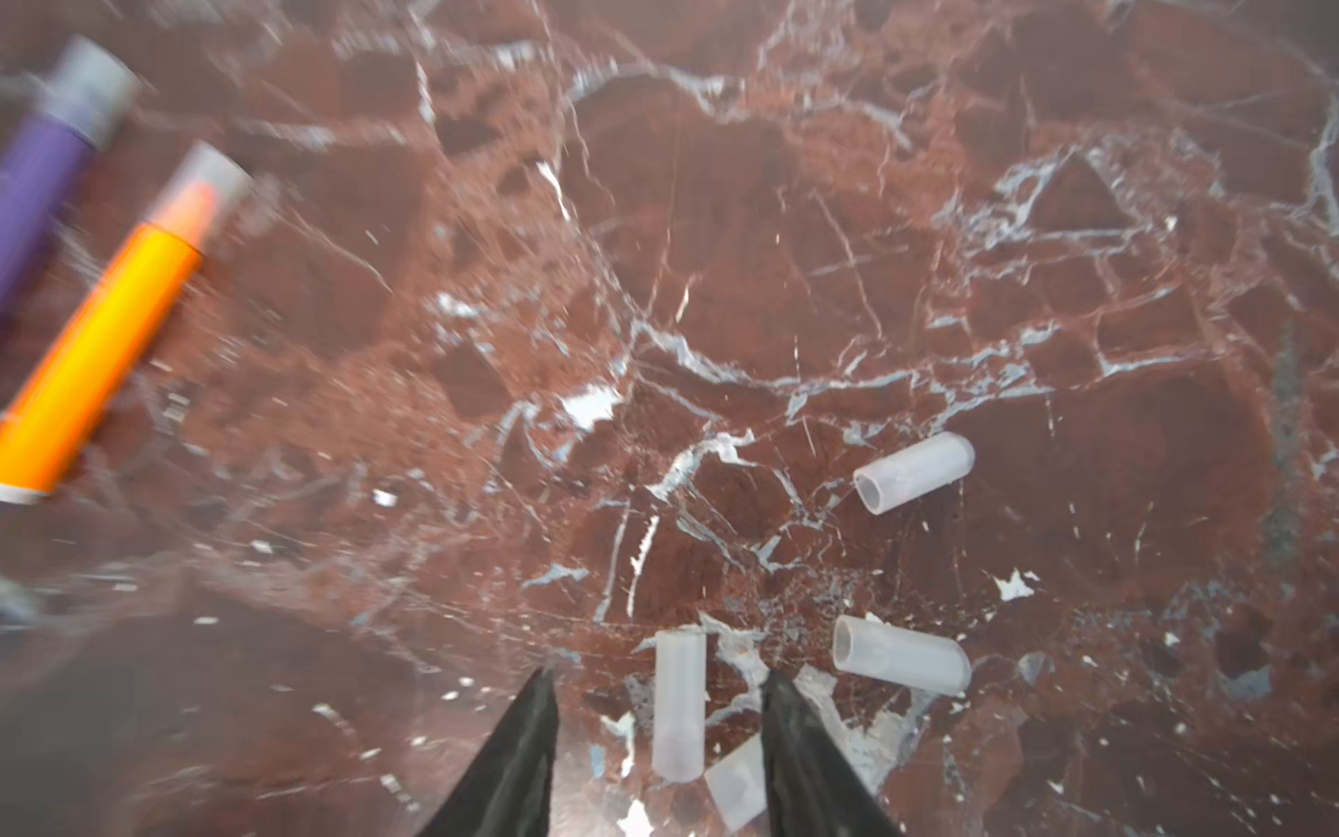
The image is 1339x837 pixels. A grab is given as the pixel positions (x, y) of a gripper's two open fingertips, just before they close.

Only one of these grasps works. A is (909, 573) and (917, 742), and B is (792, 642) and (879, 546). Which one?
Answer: A

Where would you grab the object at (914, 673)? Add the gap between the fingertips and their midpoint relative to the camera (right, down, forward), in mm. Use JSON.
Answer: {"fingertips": [[888, 721], [896, 587]], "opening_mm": 38, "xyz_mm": [77, 69, 151]}

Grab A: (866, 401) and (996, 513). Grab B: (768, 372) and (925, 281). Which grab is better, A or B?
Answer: A

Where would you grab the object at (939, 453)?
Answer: [[882, 422], [935, 528]]

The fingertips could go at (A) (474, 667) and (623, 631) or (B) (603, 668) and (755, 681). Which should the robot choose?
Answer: B

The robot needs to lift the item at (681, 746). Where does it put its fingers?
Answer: [[628, 684], [732, 695]]

